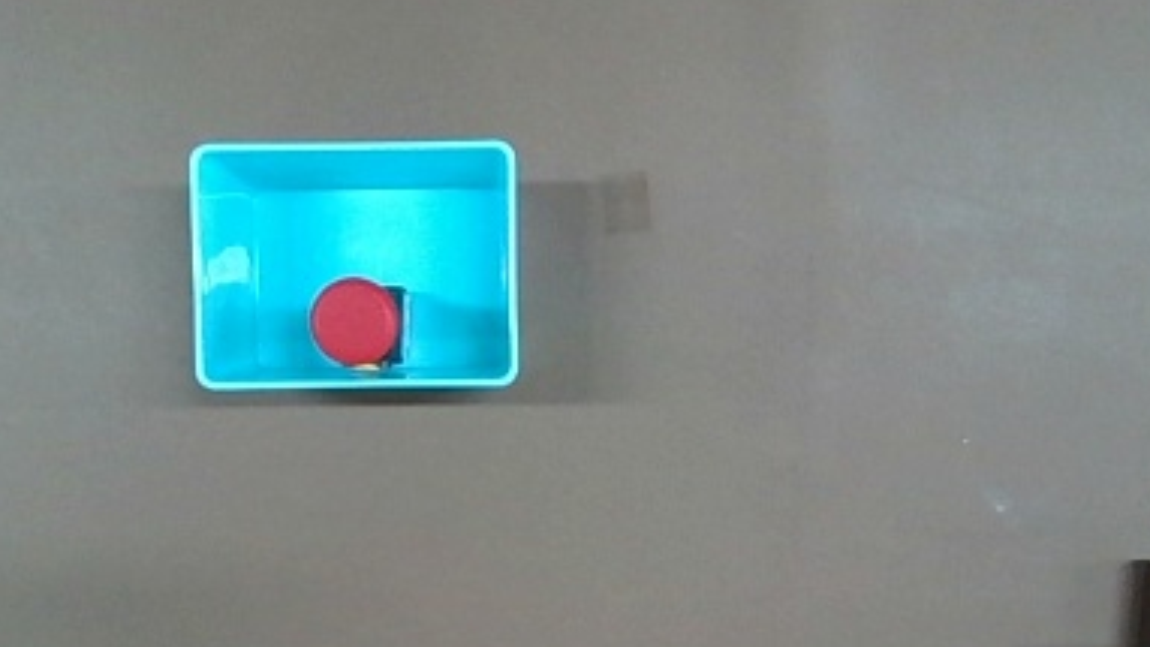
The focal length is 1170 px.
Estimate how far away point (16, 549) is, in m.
0.60
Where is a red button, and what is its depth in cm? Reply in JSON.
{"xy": [359, 317], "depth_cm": 51.9}
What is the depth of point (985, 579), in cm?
60.5
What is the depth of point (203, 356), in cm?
52.5
